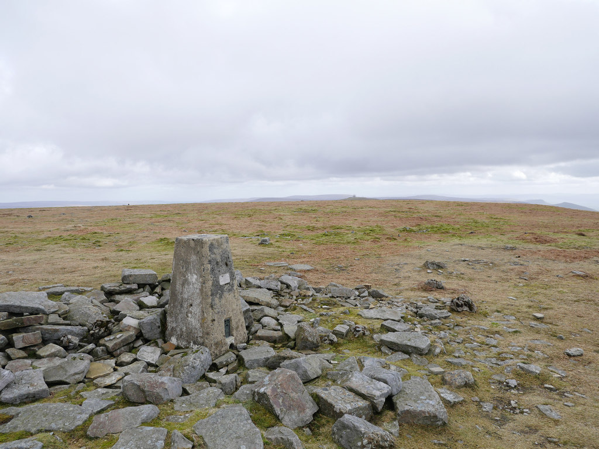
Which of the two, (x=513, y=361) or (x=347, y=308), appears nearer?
(x=513, y=361)

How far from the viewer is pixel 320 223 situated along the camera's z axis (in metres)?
31.0

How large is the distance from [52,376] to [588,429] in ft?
25.7

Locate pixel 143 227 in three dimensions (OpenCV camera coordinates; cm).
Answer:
(-1412, 29, 2934)

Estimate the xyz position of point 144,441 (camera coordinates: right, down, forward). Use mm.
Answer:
(-1772, 2482, 3711)

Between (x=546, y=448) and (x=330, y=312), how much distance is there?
16.8ft

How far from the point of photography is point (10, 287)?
32.0 feet

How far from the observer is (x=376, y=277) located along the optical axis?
12.8 metres

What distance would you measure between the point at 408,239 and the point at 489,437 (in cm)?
1921

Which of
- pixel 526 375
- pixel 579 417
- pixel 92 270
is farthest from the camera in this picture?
pixel 92 270

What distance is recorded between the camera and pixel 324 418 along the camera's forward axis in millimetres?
4371

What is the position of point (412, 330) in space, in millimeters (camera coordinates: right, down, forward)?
(2594, 2433, 7426)

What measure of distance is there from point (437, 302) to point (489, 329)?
1915 millimetres

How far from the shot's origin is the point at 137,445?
365 cm

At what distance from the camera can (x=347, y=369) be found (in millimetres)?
5559

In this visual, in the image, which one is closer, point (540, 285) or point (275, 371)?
point (275, 371)

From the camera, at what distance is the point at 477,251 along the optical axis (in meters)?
17.1

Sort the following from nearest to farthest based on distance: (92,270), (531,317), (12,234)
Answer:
(531,317) → (92,270) → (12,234)

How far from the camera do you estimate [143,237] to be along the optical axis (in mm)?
23266

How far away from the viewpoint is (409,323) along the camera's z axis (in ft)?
25.9

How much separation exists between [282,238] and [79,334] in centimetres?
1625

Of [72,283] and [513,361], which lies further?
[72,283]

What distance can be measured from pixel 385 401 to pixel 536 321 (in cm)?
568
